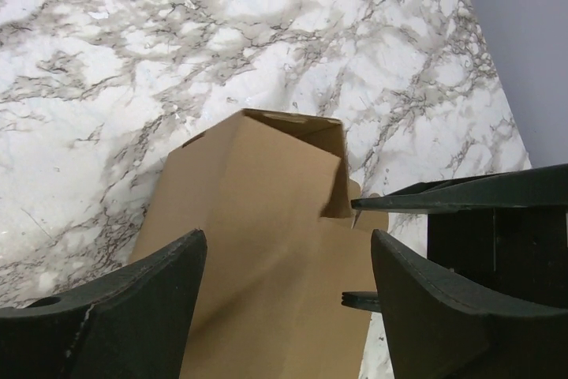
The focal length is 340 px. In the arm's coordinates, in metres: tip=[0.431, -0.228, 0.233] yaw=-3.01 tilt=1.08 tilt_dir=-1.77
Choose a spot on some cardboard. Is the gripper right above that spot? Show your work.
Cardboard: pixel (252, 185)
Spot straight below the gripper: (258, 236)
Offset right in the image ≈ -0.005 m
Offset up in the image ≈ 0.025 m
Image right, in the arm's axes = (cos(yaw), sin(yaw)) = (cos(-3.01), sin(-3.01)) = (-0.991, -0.131)
Image up, in the arm's axes = (-sin(yaw), cos(yaw)) = (0.131, -0.991)
Move = offset right × image right + offset up × image up = -0.005 × (-0.991, -0.131) + 0.025 × (0.131, -0.991) = (0.008, -0.024) m
Target = tip + move = (0.431, -0.228) + (0.008, -0.024) = (0.439, -0.252) m
Distance to move = √(0.008² + (-0.024)²) = 0.025 m
Lined up (within 0.02 m)? 0.025 ≥ 0.02, so no
